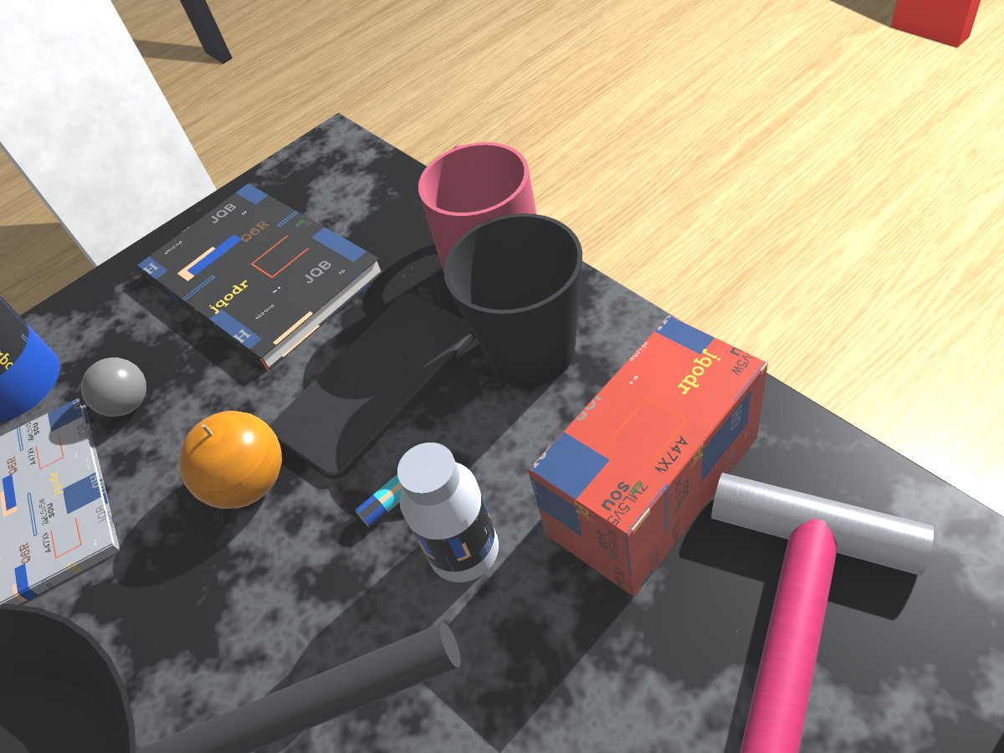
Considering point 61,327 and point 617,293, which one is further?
point 61,327

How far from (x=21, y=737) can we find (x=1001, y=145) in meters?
2.107

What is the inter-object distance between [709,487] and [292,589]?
0.255 m

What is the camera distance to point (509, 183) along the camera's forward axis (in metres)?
0.590

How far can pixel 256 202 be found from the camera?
27.81 inches

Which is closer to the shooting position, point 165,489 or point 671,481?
point 671,481

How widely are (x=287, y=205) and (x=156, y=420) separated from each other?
234mm

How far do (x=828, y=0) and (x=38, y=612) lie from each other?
2.516 meters

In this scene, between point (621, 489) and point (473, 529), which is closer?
point (621, 489)

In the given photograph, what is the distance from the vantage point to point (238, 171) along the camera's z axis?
2.288 m

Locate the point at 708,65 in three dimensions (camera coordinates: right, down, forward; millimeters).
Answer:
(565, -851, 2220)

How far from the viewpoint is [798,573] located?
419mm

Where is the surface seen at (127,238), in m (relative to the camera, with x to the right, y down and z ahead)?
(-0.864, -0.319, 1.871)

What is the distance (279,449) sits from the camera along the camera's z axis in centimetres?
52.2

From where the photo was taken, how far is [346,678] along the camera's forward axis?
0.383 meters

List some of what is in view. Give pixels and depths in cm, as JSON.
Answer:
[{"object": "book", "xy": [260, 274], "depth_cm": 64.8}, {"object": "hammer", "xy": [806, 589], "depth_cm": 41.3}]

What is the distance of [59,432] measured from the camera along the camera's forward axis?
0.587 meters

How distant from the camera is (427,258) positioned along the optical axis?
0.648 m
